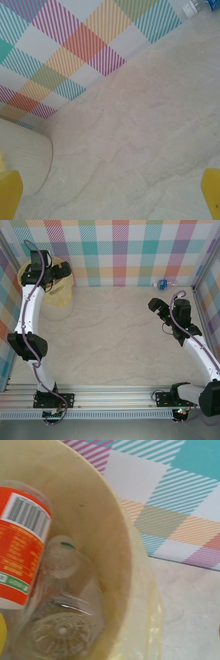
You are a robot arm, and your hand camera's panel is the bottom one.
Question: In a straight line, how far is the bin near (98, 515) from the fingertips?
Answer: roughly 0.13m

